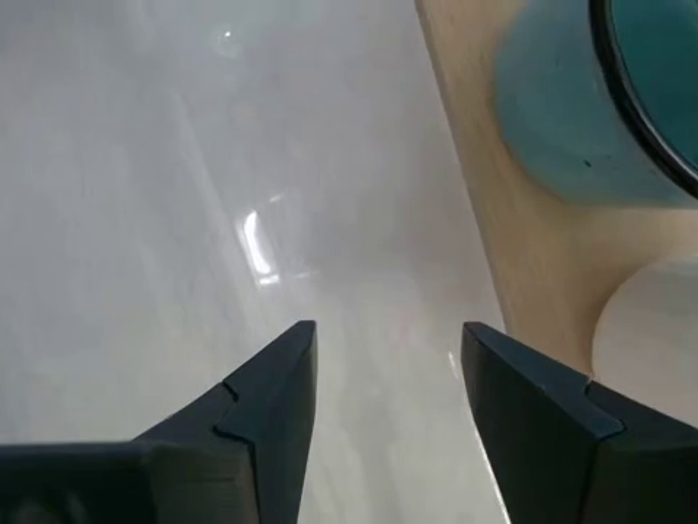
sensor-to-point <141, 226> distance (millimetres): 343
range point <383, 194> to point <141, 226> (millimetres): 176
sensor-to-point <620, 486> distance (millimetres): 55
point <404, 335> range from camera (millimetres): 356
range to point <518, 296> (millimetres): 203
